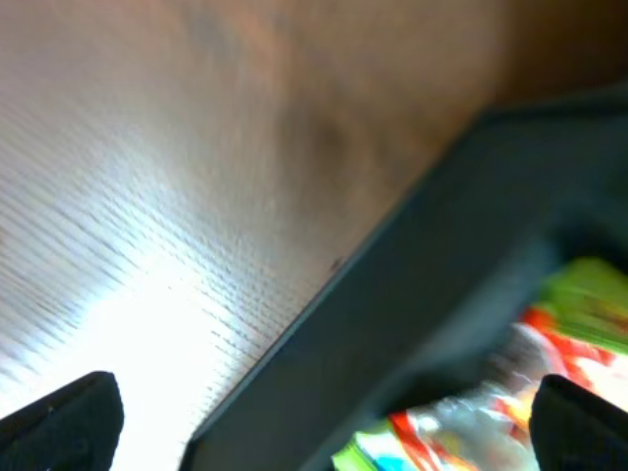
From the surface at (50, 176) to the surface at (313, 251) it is 0.100m.
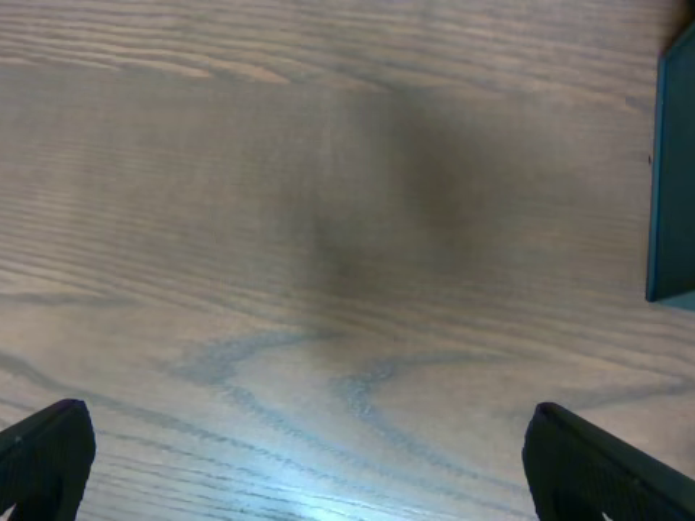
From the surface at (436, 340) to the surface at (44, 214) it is 0.291m.
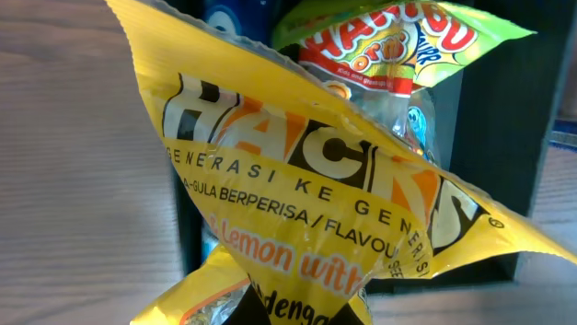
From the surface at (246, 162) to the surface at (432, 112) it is 0.165m.
